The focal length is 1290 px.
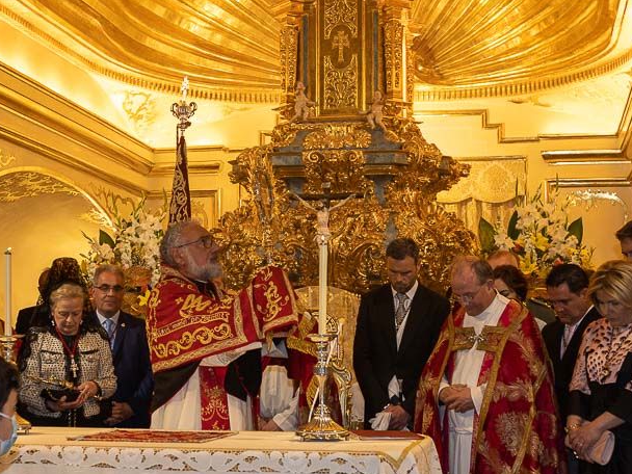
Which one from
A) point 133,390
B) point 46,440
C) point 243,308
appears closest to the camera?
point 46,440

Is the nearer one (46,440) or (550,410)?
(46,440)

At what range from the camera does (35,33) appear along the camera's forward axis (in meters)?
12.1

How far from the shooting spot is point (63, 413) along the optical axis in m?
5.38

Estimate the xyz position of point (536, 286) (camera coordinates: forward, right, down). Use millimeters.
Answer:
(8587, 1462, 328)

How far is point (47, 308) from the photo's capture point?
241 inches

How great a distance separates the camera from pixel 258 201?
10.4m

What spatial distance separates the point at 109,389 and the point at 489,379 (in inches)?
65.0

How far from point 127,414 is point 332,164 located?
4735mm

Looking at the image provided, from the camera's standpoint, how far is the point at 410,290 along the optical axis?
638cm

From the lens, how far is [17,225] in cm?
1289

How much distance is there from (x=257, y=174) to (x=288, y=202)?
0.34m

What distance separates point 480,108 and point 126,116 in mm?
3922

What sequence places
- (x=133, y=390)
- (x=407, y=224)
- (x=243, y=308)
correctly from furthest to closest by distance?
1. (x=407, y=224)
2. (x=133, y=390)
3. (x=243, y=308)

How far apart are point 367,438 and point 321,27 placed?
6.79 meters

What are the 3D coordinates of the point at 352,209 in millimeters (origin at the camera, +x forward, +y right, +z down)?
(10100, 288, -216)

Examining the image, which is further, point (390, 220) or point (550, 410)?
point (390, 220)

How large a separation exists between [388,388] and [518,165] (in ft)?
25.1

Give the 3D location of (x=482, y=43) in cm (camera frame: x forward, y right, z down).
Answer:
(1398, 180, -209)

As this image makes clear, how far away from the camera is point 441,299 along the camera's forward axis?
636 centimetres

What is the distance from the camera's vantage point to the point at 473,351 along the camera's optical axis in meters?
5.79

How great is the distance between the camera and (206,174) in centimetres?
1433

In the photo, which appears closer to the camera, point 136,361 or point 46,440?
point 46,440
